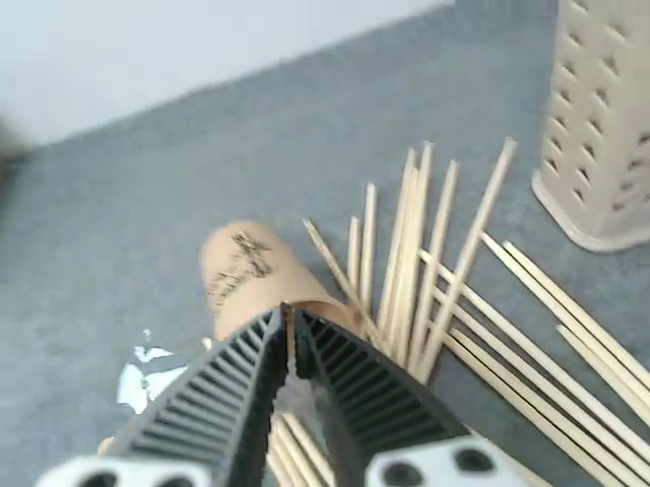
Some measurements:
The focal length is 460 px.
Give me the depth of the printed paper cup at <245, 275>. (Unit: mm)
236mm
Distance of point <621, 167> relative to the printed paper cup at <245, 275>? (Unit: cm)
18.9cm
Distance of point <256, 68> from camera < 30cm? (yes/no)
No
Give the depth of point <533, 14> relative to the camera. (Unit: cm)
41.6cm
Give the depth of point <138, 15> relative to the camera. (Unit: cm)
42.6cm
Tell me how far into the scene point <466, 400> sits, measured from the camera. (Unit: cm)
23.6cm
